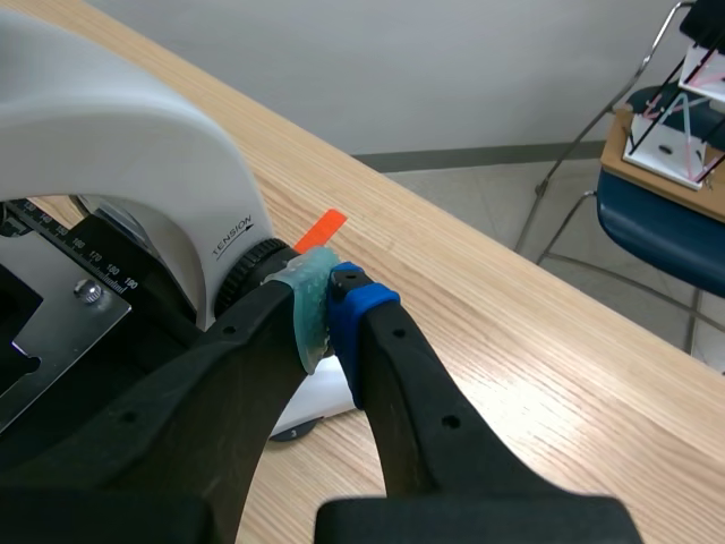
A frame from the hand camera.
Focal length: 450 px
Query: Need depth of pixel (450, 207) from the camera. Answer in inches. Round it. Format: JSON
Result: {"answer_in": 54}
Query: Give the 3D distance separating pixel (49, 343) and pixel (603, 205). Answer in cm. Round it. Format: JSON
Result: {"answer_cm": 95}
